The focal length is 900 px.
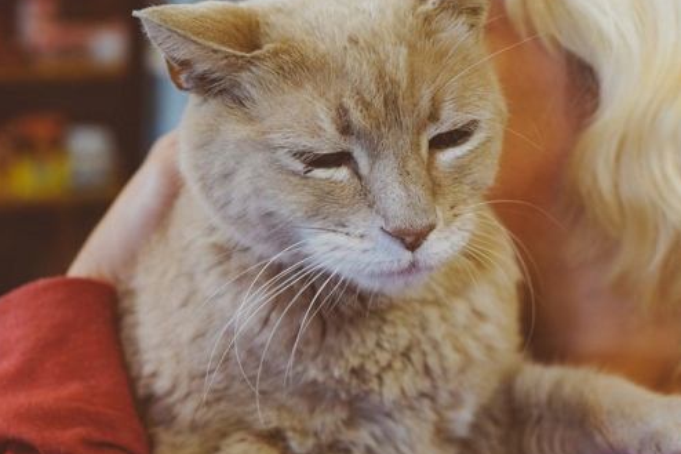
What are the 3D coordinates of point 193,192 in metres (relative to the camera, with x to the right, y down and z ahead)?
(-0.16, -0.04, 0.96)

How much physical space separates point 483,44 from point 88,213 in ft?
10.4

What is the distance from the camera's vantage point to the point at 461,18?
93 centimetres

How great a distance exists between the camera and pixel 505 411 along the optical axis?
3.46ft

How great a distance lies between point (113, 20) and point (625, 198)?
10.4 feet

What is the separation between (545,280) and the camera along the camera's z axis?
1142 mm

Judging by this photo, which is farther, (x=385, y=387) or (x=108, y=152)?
(x=108, y=152)

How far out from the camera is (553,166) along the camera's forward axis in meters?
1.09

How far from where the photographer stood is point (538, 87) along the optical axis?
1.07 metres

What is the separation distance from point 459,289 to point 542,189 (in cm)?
20

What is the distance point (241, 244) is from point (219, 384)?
0.47 feet

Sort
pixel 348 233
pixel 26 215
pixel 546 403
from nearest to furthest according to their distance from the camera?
pixel 348 233 → pixel 546 403 → pixel 26 215

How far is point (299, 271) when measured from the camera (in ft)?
3.08

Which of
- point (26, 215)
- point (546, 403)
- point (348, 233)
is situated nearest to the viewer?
point (348, 233)

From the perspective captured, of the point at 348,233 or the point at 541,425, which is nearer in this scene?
the point at 348,233

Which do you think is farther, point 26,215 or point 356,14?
point 26,215

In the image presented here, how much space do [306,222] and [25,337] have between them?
343 mm

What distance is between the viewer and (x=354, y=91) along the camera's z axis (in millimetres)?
861

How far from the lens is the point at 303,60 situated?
34.5 inches

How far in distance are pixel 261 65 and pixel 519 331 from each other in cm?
45

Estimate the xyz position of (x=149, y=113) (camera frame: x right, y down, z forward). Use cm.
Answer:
(-80, -48, 382)

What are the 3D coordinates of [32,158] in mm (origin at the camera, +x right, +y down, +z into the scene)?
(-1234, -275, 3645)

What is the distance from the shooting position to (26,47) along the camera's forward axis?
141 inches
